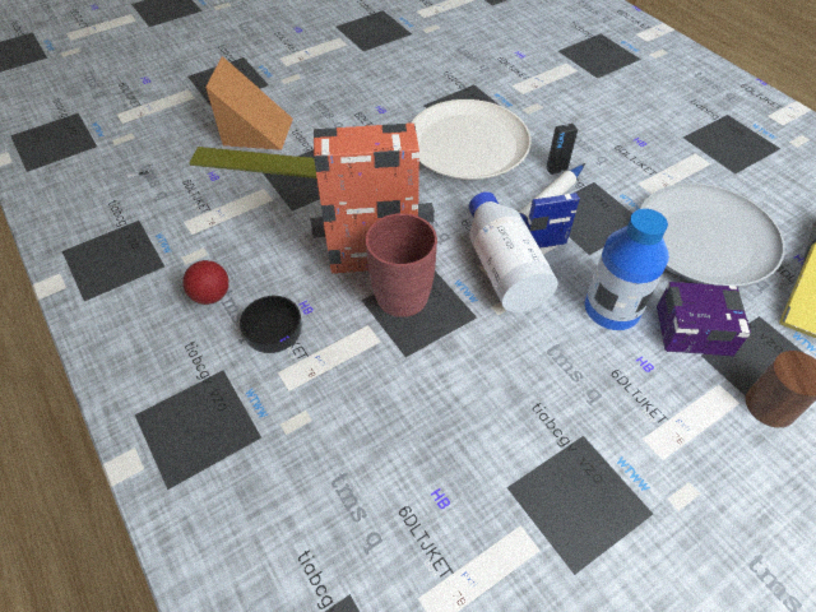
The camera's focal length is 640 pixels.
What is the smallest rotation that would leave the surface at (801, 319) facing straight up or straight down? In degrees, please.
28
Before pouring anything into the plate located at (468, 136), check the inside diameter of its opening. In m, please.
0.143
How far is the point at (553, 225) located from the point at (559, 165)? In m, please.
0.119
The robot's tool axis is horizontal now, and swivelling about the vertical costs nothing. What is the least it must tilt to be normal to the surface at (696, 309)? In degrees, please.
90
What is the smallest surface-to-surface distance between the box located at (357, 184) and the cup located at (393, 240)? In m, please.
0.004
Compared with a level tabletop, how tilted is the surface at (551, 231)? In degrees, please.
90
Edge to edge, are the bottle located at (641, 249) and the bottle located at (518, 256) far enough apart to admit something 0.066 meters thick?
No
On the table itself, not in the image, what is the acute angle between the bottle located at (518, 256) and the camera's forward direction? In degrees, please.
17
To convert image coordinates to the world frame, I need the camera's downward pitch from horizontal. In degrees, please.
53
